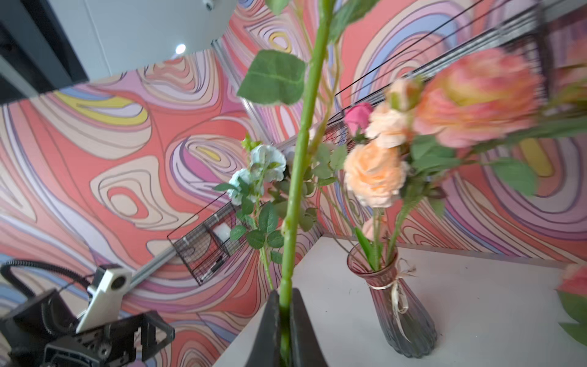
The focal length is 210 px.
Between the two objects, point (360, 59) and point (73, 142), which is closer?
point (360, 59)

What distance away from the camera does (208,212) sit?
0.799 meters

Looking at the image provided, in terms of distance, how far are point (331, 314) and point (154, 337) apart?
45.7 cm

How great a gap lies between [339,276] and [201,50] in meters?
0.986

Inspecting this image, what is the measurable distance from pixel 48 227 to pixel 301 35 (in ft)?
2.933

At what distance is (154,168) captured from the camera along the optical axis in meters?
0.720

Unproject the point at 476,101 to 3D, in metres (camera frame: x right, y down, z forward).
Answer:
(0.138, -0.054, 0.145)

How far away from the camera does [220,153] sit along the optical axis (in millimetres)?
849

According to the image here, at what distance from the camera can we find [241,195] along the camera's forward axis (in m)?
0.420

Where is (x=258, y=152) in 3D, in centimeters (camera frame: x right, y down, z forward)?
(-4.5, -5.6, 40.6)

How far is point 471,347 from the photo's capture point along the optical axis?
1.251 feet

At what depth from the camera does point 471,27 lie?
376 millimetres

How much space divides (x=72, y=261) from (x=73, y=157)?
0.288 metres

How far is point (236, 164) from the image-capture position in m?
0.878

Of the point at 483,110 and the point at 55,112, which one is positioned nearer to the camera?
the point at 483,110

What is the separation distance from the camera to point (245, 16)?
731 millimetres

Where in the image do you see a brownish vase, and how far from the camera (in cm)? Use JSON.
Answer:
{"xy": [396, 305], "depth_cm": 37.1}

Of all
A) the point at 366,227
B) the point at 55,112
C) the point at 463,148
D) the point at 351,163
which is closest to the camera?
the point at 463,148
